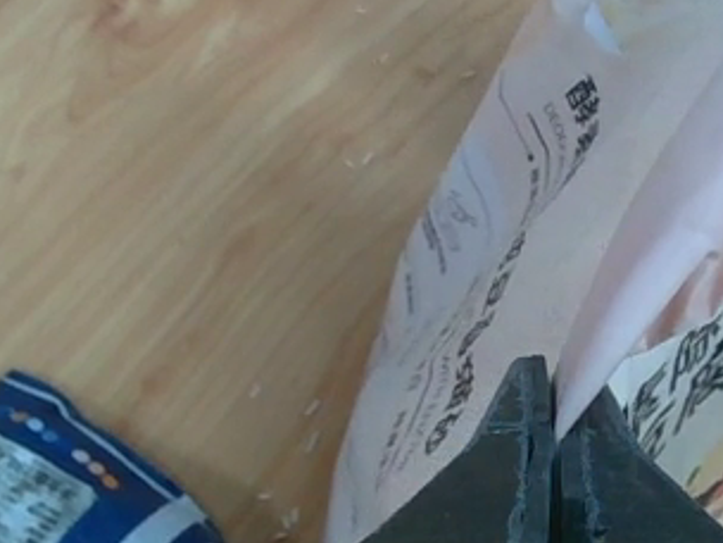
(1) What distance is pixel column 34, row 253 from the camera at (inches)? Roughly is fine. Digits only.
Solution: 16
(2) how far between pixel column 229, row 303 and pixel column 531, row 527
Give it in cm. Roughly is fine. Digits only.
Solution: 34
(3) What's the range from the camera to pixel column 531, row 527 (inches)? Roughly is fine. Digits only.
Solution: 3
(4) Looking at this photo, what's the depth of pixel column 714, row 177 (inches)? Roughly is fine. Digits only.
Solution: 5
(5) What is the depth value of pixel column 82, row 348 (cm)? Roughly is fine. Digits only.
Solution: 41
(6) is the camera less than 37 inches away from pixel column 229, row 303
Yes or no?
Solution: yes
